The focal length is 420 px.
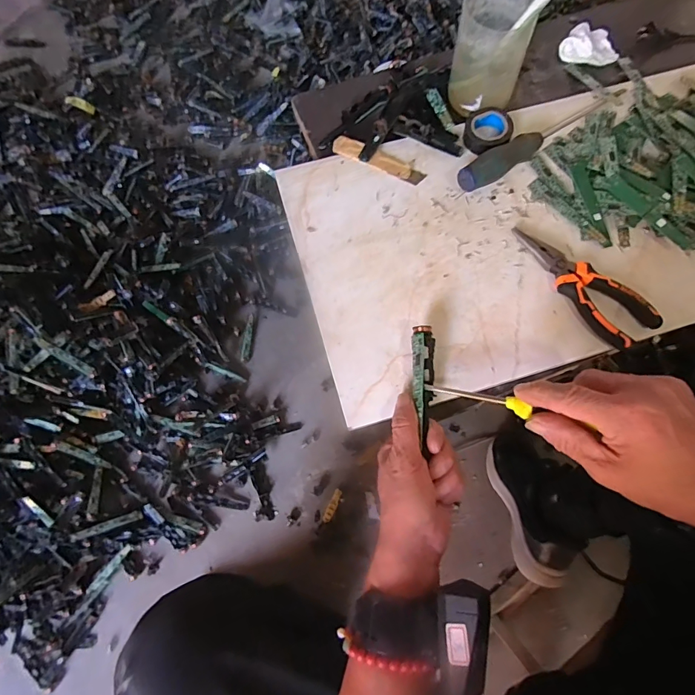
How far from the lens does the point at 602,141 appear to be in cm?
43.5

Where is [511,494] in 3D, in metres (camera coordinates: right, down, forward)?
(0.278, 0.249, 0.703)

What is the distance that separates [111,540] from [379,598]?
61.2 centimetres

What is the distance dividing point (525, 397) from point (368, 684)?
0.222 metres

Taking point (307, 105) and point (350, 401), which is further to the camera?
point (307, 105)

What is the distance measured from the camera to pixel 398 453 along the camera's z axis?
1.095 ft

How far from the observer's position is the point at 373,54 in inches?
39.28

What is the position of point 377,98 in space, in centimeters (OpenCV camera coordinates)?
(3.5, -28.4, 48.3)

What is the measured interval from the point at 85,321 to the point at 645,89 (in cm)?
87.9

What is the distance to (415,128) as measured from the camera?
1.533 feet

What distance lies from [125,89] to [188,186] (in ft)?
1.075

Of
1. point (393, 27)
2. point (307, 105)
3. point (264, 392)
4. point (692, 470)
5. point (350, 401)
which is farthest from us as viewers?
point (393, 27)

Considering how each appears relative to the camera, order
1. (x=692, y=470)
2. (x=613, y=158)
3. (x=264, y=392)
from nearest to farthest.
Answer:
(x=692, y=470), (x=613, y=158), (x=264, y=392)

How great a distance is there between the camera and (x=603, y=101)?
0.469 metres

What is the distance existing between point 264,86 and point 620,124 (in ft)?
2.733

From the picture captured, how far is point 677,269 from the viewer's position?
0.405 m

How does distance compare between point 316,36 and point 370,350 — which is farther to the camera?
point 316,36

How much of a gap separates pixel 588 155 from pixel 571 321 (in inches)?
7.67

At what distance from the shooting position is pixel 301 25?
3.572 feet

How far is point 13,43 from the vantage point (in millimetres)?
1090

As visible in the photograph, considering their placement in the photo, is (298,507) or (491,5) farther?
(298,507)

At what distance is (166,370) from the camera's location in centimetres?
80.9

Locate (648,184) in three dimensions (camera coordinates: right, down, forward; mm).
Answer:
(309, -168, 419)
